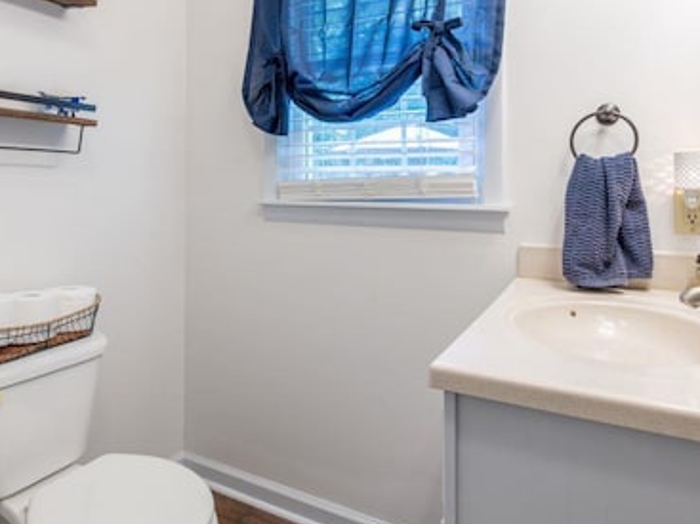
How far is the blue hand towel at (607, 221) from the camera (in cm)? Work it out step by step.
Edges: (609, 155), (608, 288)
Actual size ≈ 34.1 cm
Apparent size = √((609 - 608)² + (288 - 155)²) = 133 px
Focal length ≈ 500 px
Distance from the camera = focal length × actual size / apparent size = 500 × 34.1 / 133 = 128.2 cm
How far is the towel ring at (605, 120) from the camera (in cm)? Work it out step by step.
Edges: (568, 138), (640, 138)
Actual size ≈ 19.5 cm
Apparent size = 640 - 568 = 72 px
Distance from the camera = focal length × actual size / apparent size = 500 × 19.5 / 72 = 135.4 cm
